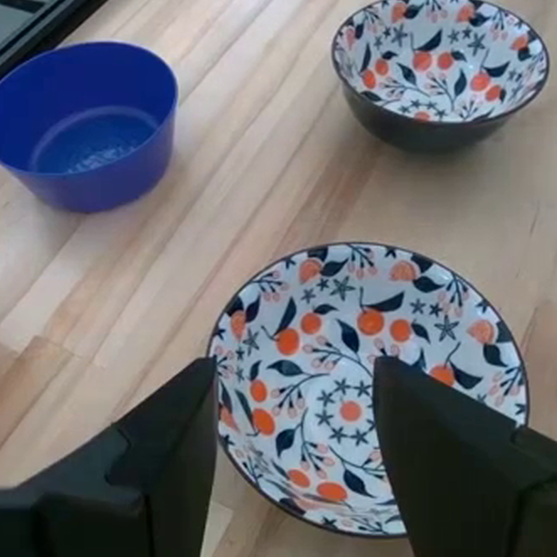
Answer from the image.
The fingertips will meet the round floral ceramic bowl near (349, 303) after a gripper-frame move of 0.04 meters to the right, 0.04 meters down and 0.14 meters forward.
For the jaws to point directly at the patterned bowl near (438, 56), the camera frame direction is up.
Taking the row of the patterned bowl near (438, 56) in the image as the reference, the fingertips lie below it.
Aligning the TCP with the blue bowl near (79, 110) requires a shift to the left.
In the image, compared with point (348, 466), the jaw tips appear higher.
